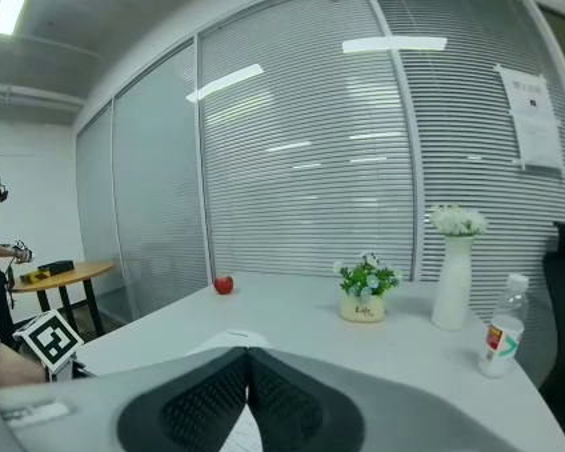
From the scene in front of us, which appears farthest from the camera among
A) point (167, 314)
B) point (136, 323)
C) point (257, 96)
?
point (257, 96)

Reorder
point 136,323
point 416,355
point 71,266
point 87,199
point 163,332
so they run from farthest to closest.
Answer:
point 87,199 → point 71,266 → point 136,323 → point 163,332 → point 416,355

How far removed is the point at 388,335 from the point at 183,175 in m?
1.353

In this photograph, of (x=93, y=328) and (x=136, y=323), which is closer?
(x=136, y=323)

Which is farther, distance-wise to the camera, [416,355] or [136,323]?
[136,323]

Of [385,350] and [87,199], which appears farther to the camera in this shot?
[87,199]

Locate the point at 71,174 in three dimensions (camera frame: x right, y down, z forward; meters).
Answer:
(-2.815, -0.817, 1.840)

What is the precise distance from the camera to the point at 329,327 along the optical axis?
50.6 centimetres

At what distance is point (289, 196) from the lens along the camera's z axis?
3.329ft

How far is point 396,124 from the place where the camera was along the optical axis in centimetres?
83.7

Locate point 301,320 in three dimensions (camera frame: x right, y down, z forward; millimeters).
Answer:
(62, 273, 550)

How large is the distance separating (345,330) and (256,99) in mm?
1153

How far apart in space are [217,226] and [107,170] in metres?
1.527

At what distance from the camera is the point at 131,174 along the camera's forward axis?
4.634 ft

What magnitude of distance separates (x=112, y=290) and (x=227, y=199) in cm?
186.3

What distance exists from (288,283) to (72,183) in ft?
10.250

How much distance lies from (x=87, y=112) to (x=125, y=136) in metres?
1.296

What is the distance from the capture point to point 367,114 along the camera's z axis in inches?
34.40

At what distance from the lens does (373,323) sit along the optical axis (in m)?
0.512

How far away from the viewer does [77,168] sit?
72.59 inches

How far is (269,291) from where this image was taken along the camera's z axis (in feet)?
2.640

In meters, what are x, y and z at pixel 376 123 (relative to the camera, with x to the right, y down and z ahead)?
(0.435, -0.469, 0.864)

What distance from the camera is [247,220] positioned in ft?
3.611
